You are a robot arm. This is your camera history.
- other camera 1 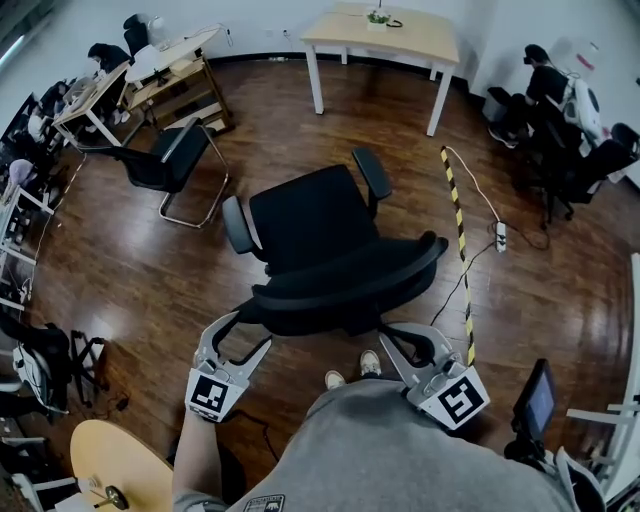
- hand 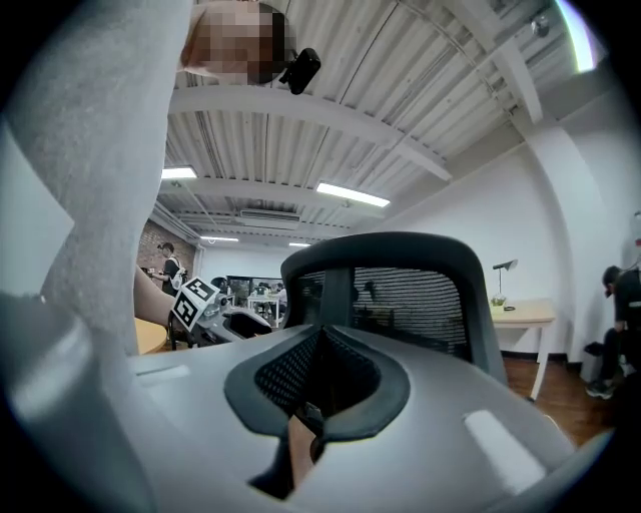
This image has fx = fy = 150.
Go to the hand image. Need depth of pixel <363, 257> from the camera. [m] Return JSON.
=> {"answer_m": 0.139}
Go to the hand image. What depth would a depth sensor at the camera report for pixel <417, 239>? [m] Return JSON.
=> {"answer_m": 0.121}
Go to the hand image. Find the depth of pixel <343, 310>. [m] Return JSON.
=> {"answer_m": 0.143}
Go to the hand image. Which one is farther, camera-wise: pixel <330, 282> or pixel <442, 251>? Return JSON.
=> {"answer": "pixel <330, 282>"}
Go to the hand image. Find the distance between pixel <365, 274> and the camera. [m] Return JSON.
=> {"answer_m": 0.144}
